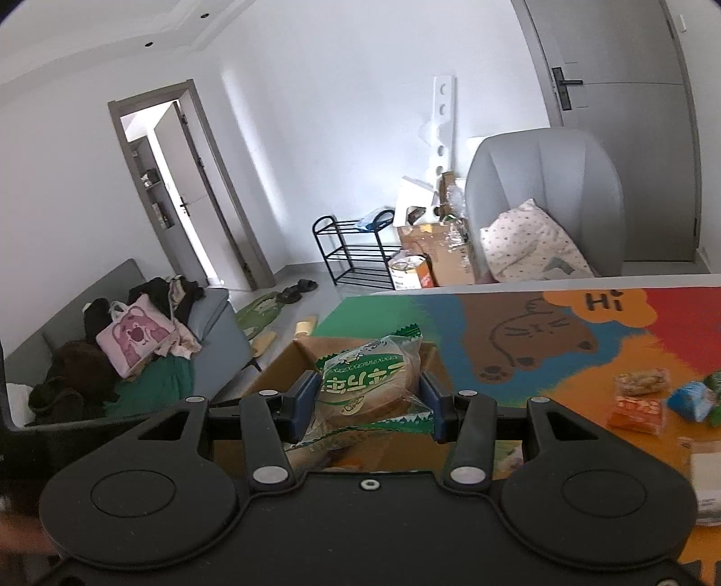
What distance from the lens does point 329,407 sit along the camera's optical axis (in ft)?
0.421

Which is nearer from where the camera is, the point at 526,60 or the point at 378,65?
the point at 526,60

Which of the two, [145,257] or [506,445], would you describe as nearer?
[506,445]

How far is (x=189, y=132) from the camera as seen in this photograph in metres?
2.363

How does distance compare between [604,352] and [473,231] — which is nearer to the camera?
[604,352]

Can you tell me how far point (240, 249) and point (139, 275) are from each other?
3.613 ft

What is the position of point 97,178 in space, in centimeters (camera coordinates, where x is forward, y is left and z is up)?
(161.2, 185.0, 80.7)

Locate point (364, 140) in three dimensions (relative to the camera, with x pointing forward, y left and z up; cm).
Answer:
(198.4, 3.4, 99.7)

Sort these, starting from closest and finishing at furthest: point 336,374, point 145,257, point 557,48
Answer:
point 336,374
point 557,48
point 145,257

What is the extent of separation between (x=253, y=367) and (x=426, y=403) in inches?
75.86

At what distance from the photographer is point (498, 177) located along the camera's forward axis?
2.955ft

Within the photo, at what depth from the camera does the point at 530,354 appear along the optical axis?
0.345 meters

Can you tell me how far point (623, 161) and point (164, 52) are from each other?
336.9cm

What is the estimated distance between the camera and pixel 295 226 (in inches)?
106.69

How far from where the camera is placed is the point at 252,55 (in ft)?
6.404

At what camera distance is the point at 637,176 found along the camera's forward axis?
126.3 cm

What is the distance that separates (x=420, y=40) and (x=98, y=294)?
8.053 feet

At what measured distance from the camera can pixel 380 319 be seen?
518 mm

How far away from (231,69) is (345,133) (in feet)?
4.066

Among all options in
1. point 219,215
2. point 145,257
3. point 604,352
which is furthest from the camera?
point 219,215

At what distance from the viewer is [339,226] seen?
97.25 inches

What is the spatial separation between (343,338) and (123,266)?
220.9cm

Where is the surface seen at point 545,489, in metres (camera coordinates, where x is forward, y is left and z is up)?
(0.048, -0.032, -0.035)
